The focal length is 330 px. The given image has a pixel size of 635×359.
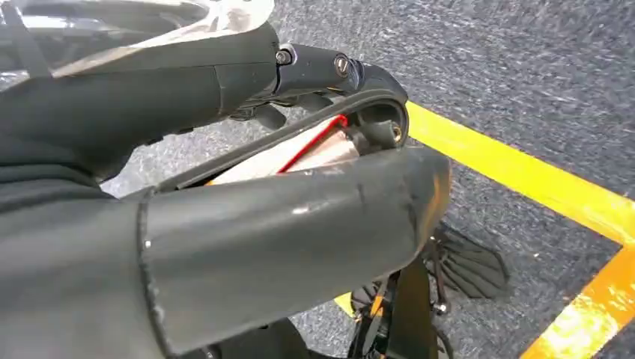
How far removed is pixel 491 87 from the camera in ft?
1.996

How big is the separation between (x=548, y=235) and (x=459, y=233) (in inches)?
5.75

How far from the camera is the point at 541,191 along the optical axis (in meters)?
0.561

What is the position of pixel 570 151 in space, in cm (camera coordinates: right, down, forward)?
(42.4, -5.1, 53.8)

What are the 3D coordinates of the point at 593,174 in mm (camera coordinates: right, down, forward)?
(447, -11, 520)

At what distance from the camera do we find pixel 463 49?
0.638 m

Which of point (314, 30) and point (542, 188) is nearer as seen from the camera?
point (542, 188)

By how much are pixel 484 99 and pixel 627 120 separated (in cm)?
20.8

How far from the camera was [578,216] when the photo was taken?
1.745 feet

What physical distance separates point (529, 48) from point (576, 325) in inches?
18.91

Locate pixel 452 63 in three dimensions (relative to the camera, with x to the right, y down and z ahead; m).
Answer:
(0.273, -0.237, 0.650)

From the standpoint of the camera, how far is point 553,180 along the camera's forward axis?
1.810ft

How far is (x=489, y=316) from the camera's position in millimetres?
612

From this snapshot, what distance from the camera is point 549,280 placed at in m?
0.554

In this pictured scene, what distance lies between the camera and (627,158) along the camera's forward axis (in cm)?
49.6

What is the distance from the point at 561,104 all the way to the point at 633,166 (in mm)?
139

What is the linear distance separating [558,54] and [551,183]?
219 millimetres

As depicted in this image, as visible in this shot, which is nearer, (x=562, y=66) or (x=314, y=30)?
(x=562, y=66)

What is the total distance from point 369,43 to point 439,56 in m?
0.172

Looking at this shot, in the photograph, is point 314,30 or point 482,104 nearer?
point 482,104

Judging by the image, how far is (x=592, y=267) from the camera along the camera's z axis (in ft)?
1.708
